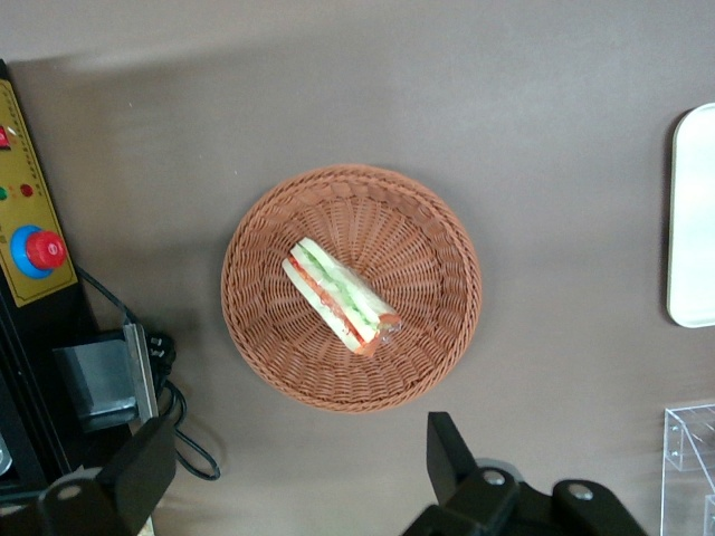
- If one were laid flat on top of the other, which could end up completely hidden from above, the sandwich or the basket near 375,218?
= the sandwich
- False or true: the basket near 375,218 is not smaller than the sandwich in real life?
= true
